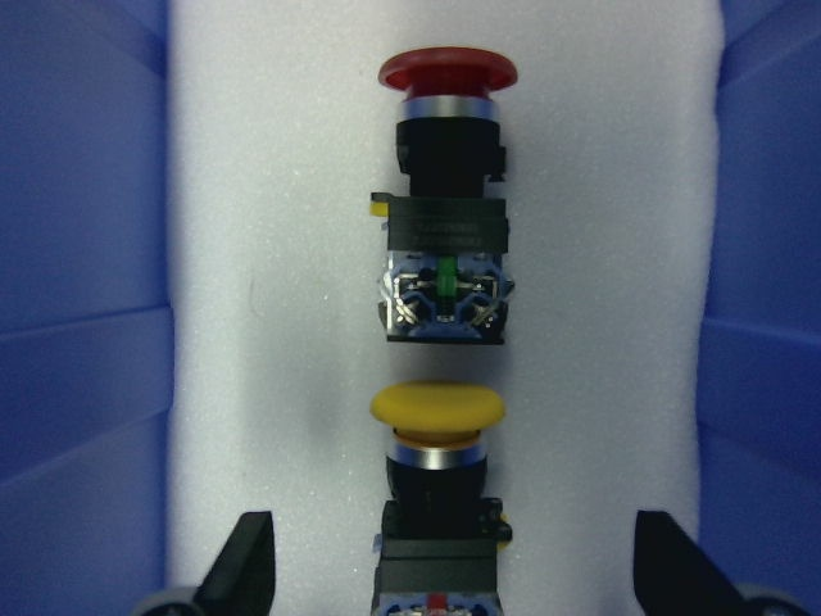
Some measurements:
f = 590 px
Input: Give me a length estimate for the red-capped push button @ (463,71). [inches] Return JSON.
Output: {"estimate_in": 1.4}
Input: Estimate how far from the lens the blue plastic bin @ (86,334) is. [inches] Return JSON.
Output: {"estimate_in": 5.8}
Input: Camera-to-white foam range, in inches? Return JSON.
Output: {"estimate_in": 7.3}
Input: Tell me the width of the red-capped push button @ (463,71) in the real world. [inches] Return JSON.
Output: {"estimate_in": 0.4}
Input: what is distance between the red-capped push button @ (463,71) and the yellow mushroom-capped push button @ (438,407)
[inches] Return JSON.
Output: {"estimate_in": 3.5}
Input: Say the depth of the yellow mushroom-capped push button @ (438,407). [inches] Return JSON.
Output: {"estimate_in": 6.4}
